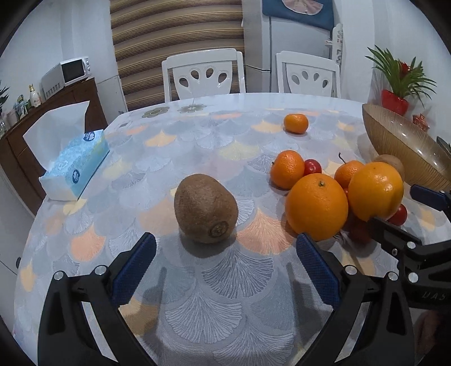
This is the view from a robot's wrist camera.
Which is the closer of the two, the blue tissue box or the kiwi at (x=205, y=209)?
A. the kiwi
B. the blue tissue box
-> A.
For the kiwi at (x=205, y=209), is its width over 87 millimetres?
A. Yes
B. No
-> B.
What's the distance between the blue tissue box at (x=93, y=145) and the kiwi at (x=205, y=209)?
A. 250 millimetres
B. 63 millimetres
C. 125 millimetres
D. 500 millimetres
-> A.
